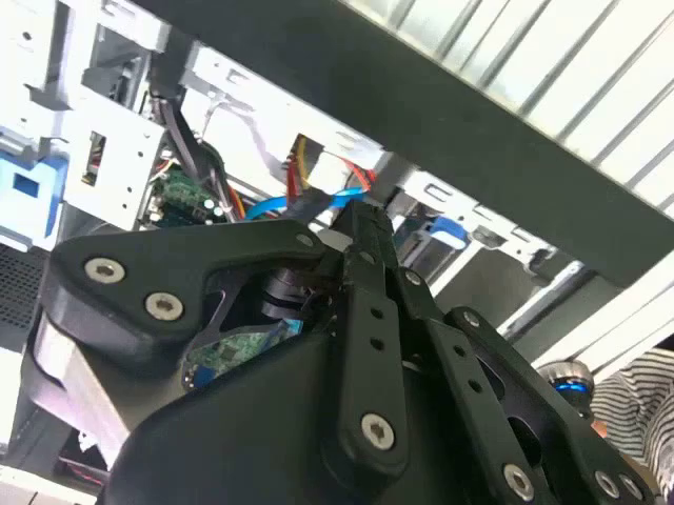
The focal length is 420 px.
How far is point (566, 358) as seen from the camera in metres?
0.464

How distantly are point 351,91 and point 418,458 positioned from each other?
0.126 meters

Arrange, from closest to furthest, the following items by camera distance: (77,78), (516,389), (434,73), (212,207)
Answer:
(516,389), (434,73), (77,78), (212,207)

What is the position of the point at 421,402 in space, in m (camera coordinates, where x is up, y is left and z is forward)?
(-0.030, -0.017, 0.083)

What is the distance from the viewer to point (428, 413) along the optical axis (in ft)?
0.266

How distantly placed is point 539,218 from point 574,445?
0.112 m

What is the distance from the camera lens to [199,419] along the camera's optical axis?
60 millimetres

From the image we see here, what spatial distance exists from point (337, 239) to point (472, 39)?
0.787 ft

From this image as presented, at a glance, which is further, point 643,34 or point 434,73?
point 643,34

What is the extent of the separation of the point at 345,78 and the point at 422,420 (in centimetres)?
12.0

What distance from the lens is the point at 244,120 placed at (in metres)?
0.340

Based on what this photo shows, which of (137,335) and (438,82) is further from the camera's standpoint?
(438,82)

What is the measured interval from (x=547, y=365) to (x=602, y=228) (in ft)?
1.130

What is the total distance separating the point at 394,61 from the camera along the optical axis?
14.7cm

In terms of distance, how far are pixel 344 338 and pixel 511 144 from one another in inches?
4.69

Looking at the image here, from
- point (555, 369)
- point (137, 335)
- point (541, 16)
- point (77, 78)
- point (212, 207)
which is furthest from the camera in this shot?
point (555, 369)

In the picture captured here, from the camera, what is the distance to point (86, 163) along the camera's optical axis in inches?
7.34

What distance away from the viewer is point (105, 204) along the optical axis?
198 millimetres

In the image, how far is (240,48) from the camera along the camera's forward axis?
0.149 m

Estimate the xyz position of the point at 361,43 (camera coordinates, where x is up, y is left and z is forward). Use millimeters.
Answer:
(72, -9, 145)

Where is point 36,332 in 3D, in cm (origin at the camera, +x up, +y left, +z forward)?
(-1.4, 5.1, 7.0)

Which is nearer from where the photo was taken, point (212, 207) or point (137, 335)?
point (137, 335)

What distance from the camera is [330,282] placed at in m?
0.112
